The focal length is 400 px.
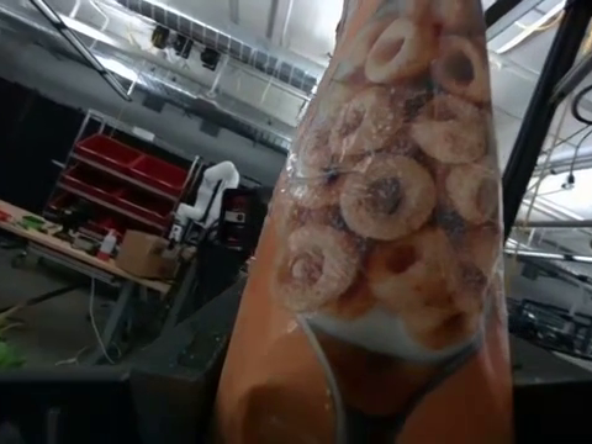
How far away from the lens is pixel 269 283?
58 millimetres

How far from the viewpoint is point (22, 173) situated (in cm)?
398.8

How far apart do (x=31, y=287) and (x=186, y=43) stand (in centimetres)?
294.9

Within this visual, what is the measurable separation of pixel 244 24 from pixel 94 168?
85.22 inches

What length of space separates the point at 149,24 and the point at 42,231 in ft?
9.568

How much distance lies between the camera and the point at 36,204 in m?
3.983

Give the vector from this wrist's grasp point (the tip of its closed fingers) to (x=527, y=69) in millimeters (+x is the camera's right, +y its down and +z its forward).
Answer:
(1758, -1183, 2952)

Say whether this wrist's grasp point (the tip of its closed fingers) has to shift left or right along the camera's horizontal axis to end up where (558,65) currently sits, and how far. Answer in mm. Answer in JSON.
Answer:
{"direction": "right", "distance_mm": 397}

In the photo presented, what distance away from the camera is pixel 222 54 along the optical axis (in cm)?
439.2

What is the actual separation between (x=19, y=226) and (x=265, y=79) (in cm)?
293.4

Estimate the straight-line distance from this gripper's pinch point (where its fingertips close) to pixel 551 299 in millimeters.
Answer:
5063

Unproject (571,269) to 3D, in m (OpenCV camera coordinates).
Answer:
(2.943, 0.509, 4.262)

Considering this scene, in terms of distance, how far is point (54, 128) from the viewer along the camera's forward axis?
165.41 inches

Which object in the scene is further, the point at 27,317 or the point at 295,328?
the point at 27,317

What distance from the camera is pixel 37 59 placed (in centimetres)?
448.8

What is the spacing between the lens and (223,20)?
3.768 metres

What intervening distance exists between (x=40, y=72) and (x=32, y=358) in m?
3.499

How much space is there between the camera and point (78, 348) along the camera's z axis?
110.33 inches

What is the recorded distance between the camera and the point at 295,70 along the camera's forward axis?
4.051m

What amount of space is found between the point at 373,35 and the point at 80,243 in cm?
306.9

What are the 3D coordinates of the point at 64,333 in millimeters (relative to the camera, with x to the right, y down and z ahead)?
(-1728, 835, 2929)

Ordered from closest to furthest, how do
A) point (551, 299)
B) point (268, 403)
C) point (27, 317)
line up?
point (268, 403), point (27, 317), point (551, 299)

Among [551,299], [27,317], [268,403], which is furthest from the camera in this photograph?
[551,299]

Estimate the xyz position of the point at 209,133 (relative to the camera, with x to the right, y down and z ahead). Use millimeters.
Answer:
(-1053, -1065, 4831)

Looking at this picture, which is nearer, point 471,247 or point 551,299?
point 471,247

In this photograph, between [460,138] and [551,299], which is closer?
[460,138]

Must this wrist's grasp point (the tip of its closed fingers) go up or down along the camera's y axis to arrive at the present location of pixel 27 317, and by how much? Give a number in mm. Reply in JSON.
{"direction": "down", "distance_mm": 693}
